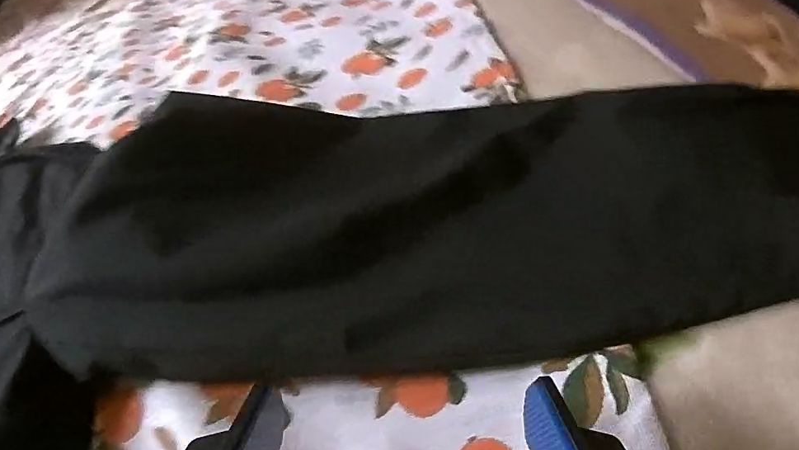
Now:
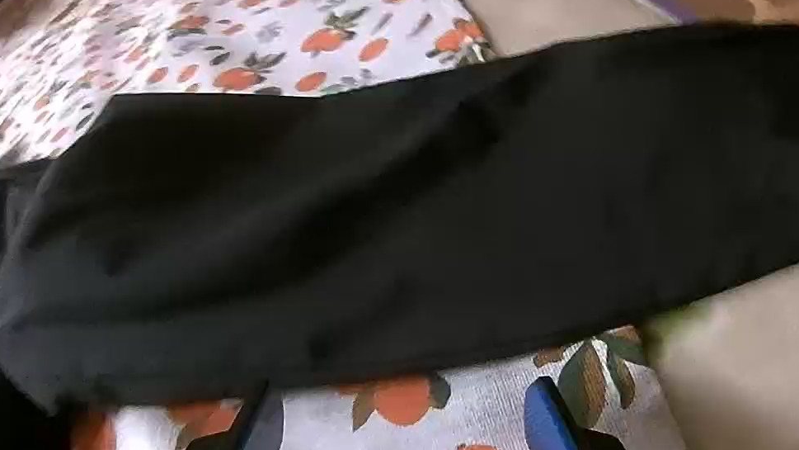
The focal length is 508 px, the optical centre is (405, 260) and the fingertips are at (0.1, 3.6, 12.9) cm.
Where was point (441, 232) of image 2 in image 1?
[470, 249]
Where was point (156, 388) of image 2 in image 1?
[192, 364]
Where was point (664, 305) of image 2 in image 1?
[660, 329]
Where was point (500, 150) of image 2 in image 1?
[527, 182]
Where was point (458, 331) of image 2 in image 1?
[478, 336]
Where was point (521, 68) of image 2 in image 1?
[550, 110]
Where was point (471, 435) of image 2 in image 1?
[481, 429]
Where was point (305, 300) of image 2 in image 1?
[342, 297]
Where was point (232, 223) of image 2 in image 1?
[279, 222]
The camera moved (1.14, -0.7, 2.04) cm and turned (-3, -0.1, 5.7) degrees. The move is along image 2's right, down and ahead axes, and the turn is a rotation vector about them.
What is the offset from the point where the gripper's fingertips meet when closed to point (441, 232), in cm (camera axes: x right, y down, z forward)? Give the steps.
In image 1: (470, 249)
Lens distortion: small
Without the rotation = (470, 249) rotated by (3, 0.1, -5.7) degrees = (468, 216)
Disparity in x = 468 − 441 = 27 px
Pixels from centre = 468 − 405 = 63 px
Depth = (focal length × move right − pixels from centre × move ahead) / disparity = (508 × 1.14 − 63 × 2.04) / 27 = (579.12 − 128.52) / 27 = 450.6 / 27 = 16.7 cm
Right of the camera = (x − centre x) × depth / focal length = (441 − 405) × 16.7 / 508 = 1.2 cm
Down from the camera = (y − centre y) × depth / focal length = (232 − 260) × 16.7 / 508 = -0.9 cm
Offset = (right, down, depth) − fingertips = (1.2, -0.9, 16.7) − (0.1, 3.6, 12.9) = (1.1, -4.5, 3.8) cm
Would closing now pinch that exact spot? no
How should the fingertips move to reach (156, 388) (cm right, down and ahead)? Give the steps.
In image 1: (192, 364)
Lens distortion: too large to triangulate
Estimated depth ≈ 16.4 cm
Right of the camera ≈ -9.0 cm
Down from the camera ≈ 4.6 cm
Offset = (right, down, depth) − fingertips = (-9.0, 4.6, 16.4) − (0.1, 3.6, 12.9) = (-9.1, 1.0, 3.5) cm
Would closing now pinch that exact spot? no
